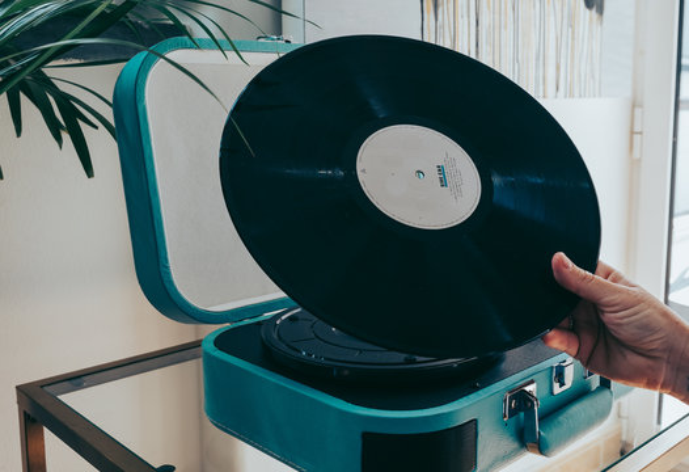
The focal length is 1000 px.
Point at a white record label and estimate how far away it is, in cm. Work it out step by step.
Pixel: (418, 176)
Opposite edges: (359, 148), (477, 205)
Size in the image = sqrt((477 - 359)^2 + (205 - 148)^2) = 131 px
Real size ≈ 10.2 cm
Depth = focal length * real size / size in the image = 1000 * 10.2 / 131 = 77.9 cm
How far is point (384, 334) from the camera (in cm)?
68.4
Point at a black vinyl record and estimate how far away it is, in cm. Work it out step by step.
Pixel: (409, 196)
Opposite edges: (231, 112), (592, 269)
Size in the image = sqrt((592 - 231)^2 + (269 - 112)^2) = 394 px
Real size ≈ 29.7 cm
Depth = focal length * real size / size in the image = 1000 * 29.7 / 394 = 75.4 cm
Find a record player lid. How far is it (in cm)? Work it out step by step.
Pixel: (186, 182)
Opposite edges: (176, 38), (202, 321)
Size in the image = sqrt((202 - 176)^2 + (321 - 38)^2) = 284 px
Real size ≈ 24.9 cm
Depth = focal length * real size / size in the image = 1000 * 24.9 / 284 = 87.7 cm
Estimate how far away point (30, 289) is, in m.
1.060
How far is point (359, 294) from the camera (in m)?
0.699
